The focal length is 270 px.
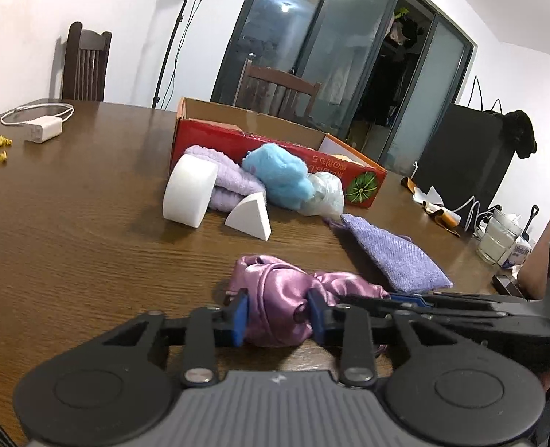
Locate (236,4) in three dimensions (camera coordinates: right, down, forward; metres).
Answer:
(-0.282, -1.543, 1.444)

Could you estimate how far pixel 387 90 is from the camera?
2.985 m

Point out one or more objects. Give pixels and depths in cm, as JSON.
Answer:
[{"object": "satin pouch", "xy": [281, 299], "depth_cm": 13.7}]

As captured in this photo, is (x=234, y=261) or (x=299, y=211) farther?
(x=299, y=211)

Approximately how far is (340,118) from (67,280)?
2424 mm

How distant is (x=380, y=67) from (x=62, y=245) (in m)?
3.579

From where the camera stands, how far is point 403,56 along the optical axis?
104.28 inches

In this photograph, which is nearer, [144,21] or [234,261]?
[234,261]

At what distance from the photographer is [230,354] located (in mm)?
139

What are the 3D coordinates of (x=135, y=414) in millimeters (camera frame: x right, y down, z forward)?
(-29, 39, 40)

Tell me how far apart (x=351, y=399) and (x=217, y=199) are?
236mm

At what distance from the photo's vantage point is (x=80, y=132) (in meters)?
0.350

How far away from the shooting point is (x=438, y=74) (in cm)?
210.8

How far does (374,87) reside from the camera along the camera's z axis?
2970mm

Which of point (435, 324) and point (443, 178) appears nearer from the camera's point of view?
point (435, 324)

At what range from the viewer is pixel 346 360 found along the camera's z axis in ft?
0.215

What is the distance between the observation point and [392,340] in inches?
3.36

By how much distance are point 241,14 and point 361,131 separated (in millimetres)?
2509
